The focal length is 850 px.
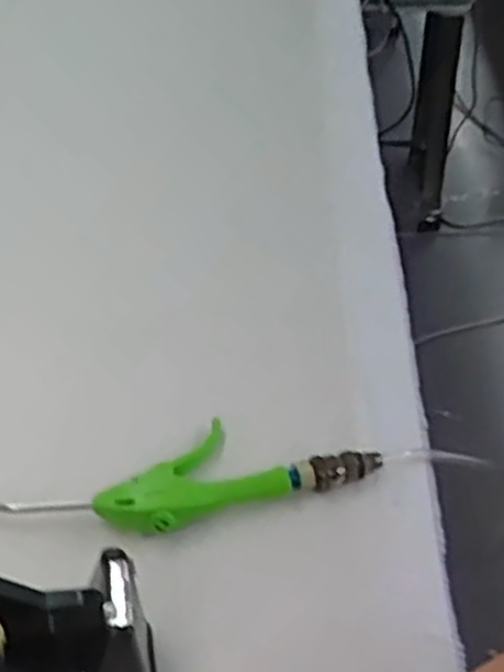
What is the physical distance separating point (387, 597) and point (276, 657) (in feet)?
0.269

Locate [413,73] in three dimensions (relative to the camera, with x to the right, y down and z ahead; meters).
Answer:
(0.305, -0.493, 1.803)

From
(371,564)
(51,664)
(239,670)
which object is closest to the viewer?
(51,664)

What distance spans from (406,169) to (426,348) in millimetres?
403

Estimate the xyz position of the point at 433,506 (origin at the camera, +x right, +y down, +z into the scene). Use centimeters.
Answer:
(12.0, 11.4, 56.8)

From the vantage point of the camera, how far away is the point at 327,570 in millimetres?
526

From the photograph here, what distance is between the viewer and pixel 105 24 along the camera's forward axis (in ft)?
5.192

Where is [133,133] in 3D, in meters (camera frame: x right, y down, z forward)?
(-0.183, -0.299, 1.356)

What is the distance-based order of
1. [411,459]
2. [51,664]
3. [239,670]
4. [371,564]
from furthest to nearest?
[411,459] → [371,564] → [239,670] → [51,664]

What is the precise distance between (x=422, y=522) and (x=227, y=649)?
0.521 feet

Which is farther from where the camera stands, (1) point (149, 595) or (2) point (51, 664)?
(1) point (149, 595)

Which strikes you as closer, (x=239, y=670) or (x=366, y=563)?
(x=239, y=670)

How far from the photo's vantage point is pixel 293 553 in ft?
1.743

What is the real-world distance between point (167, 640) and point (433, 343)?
5.227ft

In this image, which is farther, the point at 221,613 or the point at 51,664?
the point at 221,613

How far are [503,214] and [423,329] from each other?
0.426 metres

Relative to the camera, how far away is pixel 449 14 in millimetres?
1904

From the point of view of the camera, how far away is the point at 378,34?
1.801 metres

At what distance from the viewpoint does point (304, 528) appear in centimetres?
54.5

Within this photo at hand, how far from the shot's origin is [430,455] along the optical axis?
599 mm

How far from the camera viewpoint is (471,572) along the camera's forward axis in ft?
5.570

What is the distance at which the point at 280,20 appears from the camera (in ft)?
3.707

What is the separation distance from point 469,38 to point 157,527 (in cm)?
179.6
